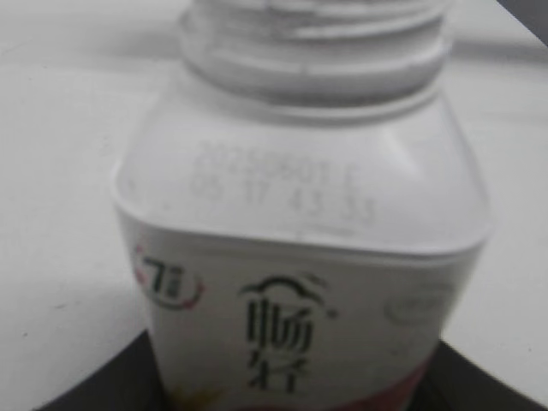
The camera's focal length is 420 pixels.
Prompt: Could you estimate how far the point at (55, 267) is from the camera? Round it.
Response: 15 centimeters

Prompt: i need the depth for the point at (74, 139)
Round it.
Response: 22 centimeters

Prompt: please estimate depth for the point at (414, 374)
Round it.
Response: 8 centimeters

Prompt: Could you tell me how far apart the point at (497, 116) and the point at (516, 209) really are? Round it.
Response: 10 centimeters

Prompt: I'm checking: the point at (497, 116) further than 20 centimeters from the camera?
Response: Yes

Prompt: Compute the depth of the point at (516, 209) in camera coordinates. Round it.
Response: 19 centimeters

